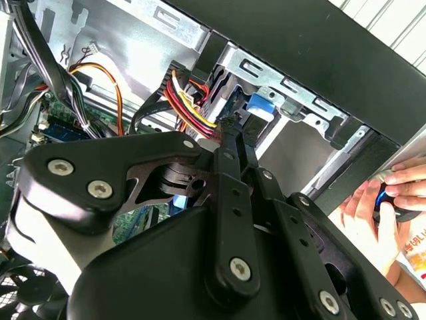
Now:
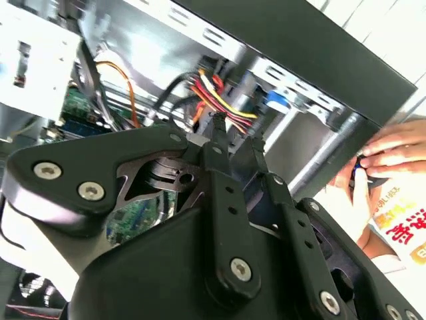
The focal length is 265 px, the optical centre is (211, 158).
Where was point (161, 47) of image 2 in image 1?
[154, 50]
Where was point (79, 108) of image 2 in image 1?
[66, 112]
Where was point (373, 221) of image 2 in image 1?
[405, 260]
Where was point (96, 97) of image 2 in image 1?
[68, 97]
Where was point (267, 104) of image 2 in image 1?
[249, 110]
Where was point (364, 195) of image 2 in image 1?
[388, 230]
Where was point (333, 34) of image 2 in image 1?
[326, 15]
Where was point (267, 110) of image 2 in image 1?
[249, 117]
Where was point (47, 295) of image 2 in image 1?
[17, 312]
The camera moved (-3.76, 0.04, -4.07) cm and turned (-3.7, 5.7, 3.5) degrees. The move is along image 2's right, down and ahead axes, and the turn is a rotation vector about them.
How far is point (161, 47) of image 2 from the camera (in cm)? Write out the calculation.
In image 1: (154, 50)
Lens distortion: small
Corrected for the turn = (154, 50) rotated by (3.7, -5.7, -3.5) degrees = (116, 31)
Shift in x = 116 - 161 = -45 px
Pixels from centre = 116 - 211 = -95 px
Depth = (focal length * move right - pixels from centre * move ahead) / shift = (265 * (-3.76) - (-95) * (-4.07)) / (-45) = (-996.4 - 386.65) / (-45) = -1383.05 / (-45) = 30.7 cm
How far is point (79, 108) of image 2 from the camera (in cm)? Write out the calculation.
In image 1: (66, 112)
Lens distortion: small
Corrected for the turn = (66, 112) rotated by (3.7, -5.7, -3.5) degrees = (24, 101)
Shift in x = 24 - 79 = -55 px
Pixels from centre = 24 - 211 = -187 px
Depth = (focal length * move right - pixels from centre * move ahead) / shift = (265 * (-3.76) - (-187) * (-4.07)) / (-55) = (-996.4 - 761.09) / (-55) = -1757.49 / (-55) = 32.0 cm
